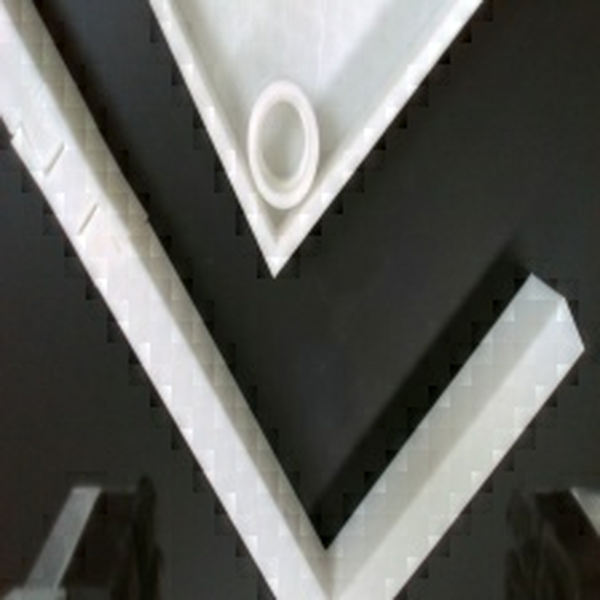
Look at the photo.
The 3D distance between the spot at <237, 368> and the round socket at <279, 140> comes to 0.07 metres.
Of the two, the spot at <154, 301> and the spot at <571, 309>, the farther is the spot at <571, 309>.
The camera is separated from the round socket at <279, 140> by 0.21 metres.
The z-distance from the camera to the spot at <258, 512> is 0.22 metres.
